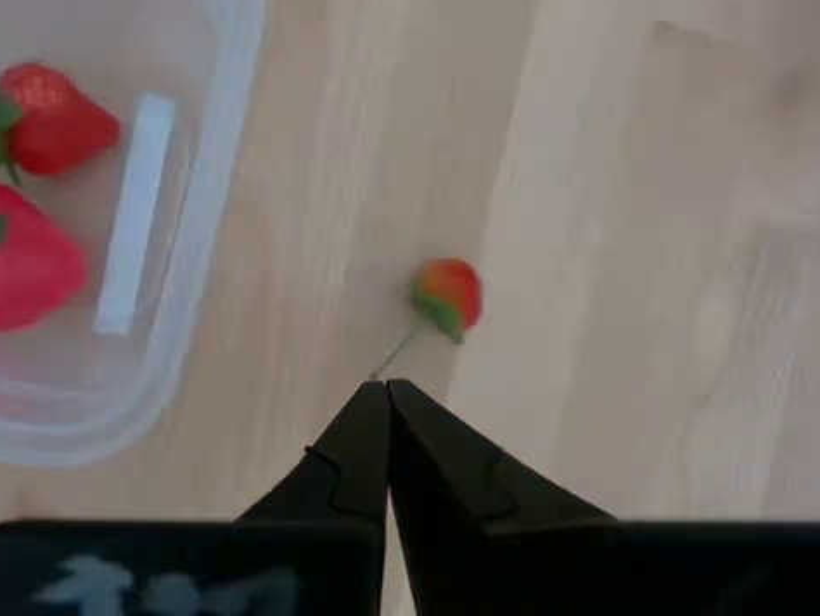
gripper-frame offset to the strawberry seen at (x=44, y=128) (millimetres; count right and down and forward as positive)	[-95, -47, 76]
the green stem seen at (x=421, y=322) lateral displacement from the gripper axis (millimetres; use signs: + is right)	23
the green stem seen at (x=421, y=322) along-axis offset from fingertips (millimetres)	96
